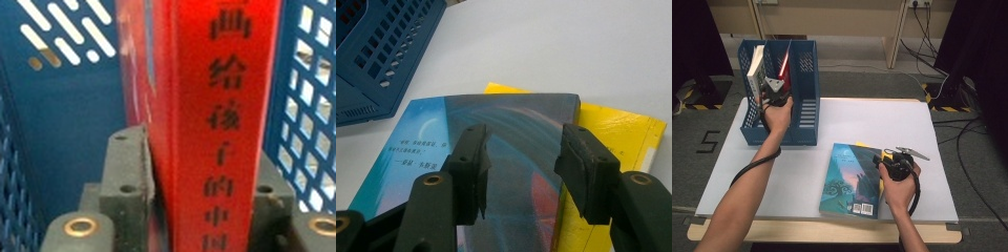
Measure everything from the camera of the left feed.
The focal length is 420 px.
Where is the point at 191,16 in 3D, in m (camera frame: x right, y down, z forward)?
(0.003, -0.013, 0.050)

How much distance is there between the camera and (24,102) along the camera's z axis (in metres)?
0.24

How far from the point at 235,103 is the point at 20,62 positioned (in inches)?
7.70

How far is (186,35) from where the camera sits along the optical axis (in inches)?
2.02

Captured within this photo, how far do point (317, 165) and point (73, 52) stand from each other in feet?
0.49

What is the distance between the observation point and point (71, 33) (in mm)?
225

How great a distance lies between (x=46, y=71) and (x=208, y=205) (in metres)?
0.19

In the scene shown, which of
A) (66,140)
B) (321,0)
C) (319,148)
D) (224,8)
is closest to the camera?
(224,8)

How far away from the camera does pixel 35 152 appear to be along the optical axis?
25.7 centimetres

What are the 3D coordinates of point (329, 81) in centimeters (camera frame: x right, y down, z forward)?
(7.8, -2.2, 20.6)

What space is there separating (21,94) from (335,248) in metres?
0.20

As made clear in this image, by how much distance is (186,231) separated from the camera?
0.07 meters

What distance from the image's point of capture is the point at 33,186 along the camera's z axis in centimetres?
26.4

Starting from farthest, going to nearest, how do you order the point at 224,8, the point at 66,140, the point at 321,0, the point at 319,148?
1. the point at 66,140
2. the point at 319,148
3. the point at 321,0
4. the point at 224,8

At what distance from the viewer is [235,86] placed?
5.6 centimetres

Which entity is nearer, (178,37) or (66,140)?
(178,37)

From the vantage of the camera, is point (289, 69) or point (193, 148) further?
point (289, 69)

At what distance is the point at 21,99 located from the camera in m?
0.24

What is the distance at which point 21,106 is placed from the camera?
240mm

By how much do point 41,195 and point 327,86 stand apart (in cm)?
19.0

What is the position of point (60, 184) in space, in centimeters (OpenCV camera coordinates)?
(-7.3, 3.9, 27.6)

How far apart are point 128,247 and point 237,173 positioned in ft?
0.10
